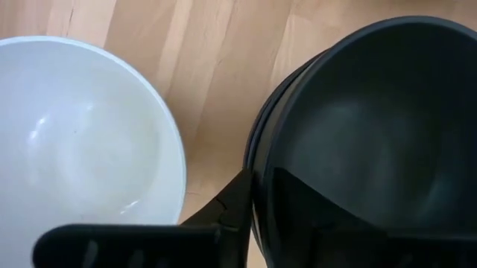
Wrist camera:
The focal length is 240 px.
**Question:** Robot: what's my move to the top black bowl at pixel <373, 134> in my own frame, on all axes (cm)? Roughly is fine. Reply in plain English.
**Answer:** Should be 7 cm to the right, 1 cm up and 4 cm forward.

